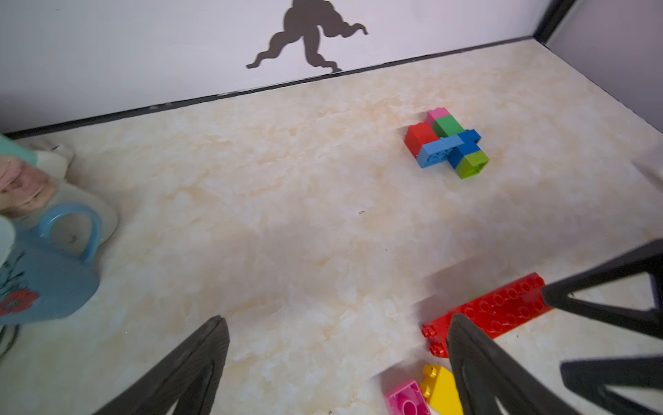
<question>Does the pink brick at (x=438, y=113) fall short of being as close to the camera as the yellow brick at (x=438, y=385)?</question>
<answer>Yes.</answer>
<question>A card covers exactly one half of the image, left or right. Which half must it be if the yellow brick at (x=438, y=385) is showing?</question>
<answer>Left.</answer>
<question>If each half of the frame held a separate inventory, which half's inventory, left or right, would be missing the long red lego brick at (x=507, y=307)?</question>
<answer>Left.</answer>
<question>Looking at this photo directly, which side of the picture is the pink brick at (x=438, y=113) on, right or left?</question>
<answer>Right.</answer>
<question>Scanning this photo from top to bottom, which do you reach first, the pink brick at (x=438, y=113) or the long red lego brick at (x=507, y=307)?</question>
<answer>The pink brick.</answer>
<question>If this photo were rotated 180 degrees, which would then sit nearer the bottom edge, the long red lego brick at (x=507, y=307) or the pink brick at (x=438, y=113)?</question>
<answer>The pink brick.</answer>
